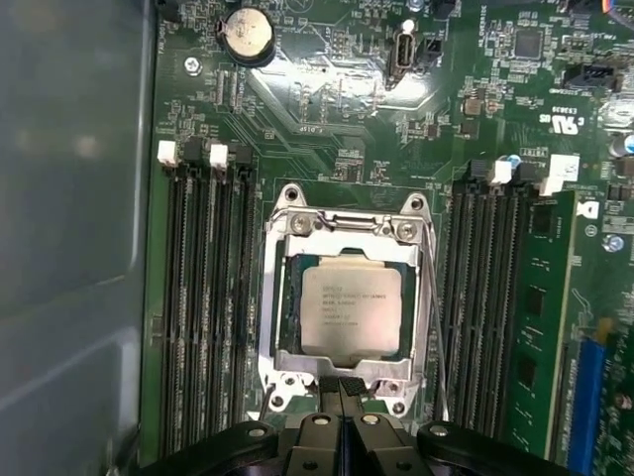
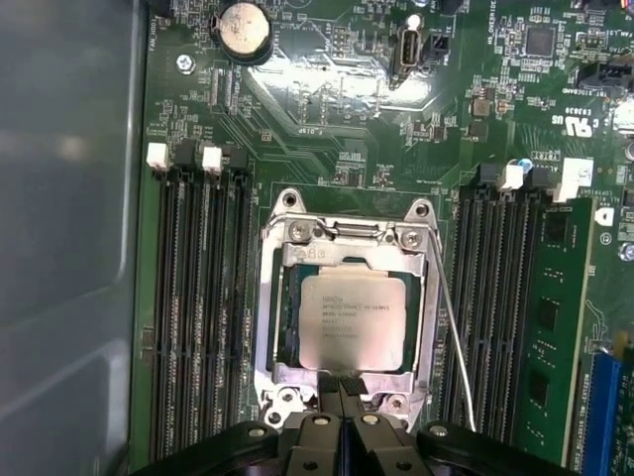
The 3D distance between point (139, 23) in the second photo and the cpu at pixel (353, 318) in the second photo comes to 148 mm.
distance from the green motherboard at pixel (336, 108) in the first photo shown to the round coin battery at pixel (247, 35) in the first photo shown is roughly 48 mm
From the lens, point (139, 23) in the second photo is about 157 mm away.
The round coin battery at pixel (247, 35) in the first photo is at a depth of 165 mm.
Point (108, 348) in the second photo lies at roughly 155 mm from the camera.
